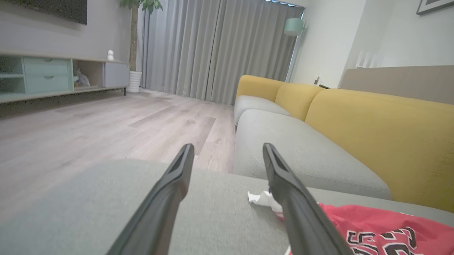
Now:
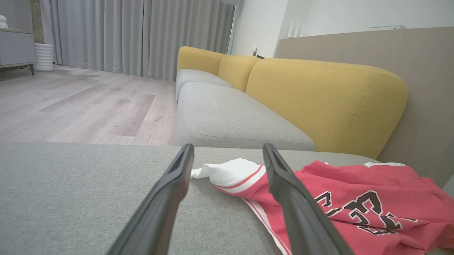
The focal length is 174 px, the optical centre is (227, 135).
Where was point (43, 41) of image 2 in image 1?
[135, 69]
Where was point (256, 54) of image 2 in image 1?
[318, 82]
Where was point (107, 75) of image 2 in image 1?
[177, 98]
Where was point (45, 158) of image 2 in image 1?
[156, 176]
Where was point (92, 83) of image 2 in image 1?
[166, 104]
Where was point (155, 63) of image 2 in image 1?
[217, 89]
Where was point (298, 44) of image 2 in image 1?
[368, 75]
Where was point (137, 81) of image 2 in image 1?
[201, 105]
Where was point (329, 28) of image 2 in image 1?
[407, 58]
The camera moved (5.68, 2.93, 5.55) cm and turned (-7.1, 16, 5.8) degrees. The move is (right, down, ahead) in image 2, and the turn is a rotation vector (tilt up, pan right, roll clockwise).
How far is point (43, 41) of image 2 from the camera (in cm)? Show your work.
In image 1: (135, 69)
Lens distortion: too large to triangulate
Depth by eye ≈ 220.9 cm
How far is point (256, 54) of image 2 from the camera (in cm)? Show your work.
In image 1: (318, 82)
Lens distortion: small
Corrected for the turn = (318, 82) rotated by (7.1, -16, -5.8) degrees = (259, 57)
Parallax in x = 259 - 256 = 3 px, too small to triangulate
Depth by eye ≈ 220.1 cm
